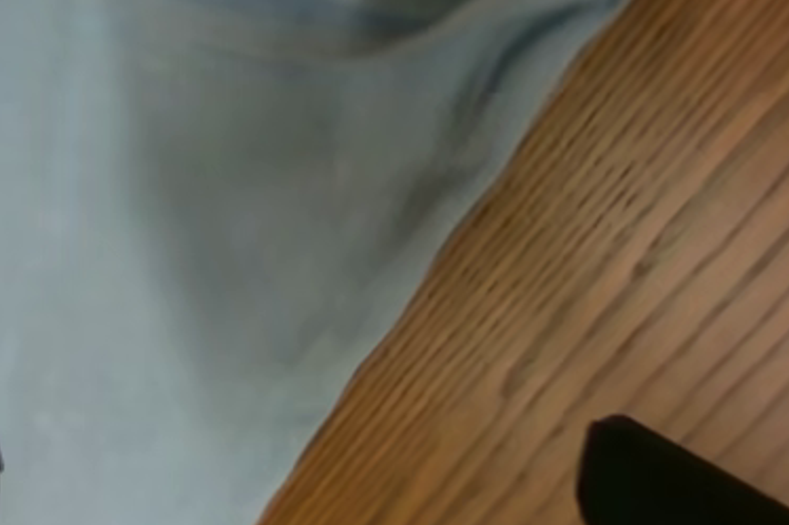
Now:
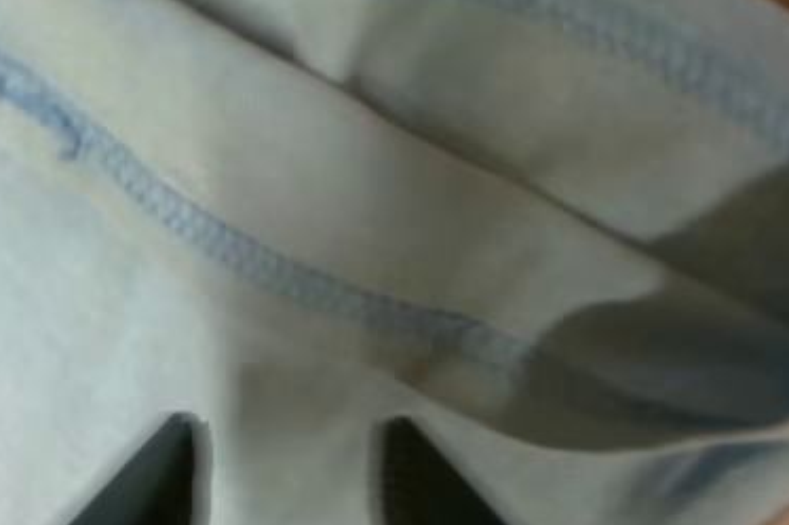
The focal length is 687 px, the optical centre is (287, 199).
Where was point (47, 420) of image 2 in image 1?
[31, 200]
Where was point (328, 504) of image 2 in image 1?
[253, 212]
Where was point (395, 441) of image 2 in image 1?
on the gripper
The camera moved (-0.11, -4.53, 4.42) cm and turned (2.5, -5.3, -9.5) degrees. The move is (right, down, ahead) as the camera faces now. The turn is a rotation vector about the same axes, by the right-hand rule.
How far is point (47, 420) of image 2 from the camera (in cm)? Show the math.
Match in image 1: (31, 200)
Lens distortion: small
With the camera's turn undone = (31, 200) rotated by (-2.5, 5.3, 9.5) degrees = (102, 194)
Parallax in y = 194 - 420 = -226 px
Pixels from centre = 194 - 199 = -5 px
Depth = (focal length * move down - pixels from centre * move ahead) / parallax = (687 * (-4.53) - (-5) * 4.42) / (-226) = (-3112.11 - (-22.1)) / (-226) = -3090.01 / (-226) = 13.7 cm
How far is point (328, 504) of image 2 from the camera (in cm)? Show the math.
Match in image 1: (253, 212)
Lens distortion: small
With the camera's turn undone = (253, 212) rotated by (-2.5, 5.3, 9.5) degrees = (312, 241)
Parallax in y = 241 - 504 = -263 px
Pixels from centre = 241 - 199 = 42 px
Depth = (focal length * move down - pixels from centre * move ahead) / parallax = (687 * (-4.53) - 42 * 4.42) / (-263) = (-3112.11 - 185.64) / (-263) = -3297.75 / (-263) = 12.5 cm
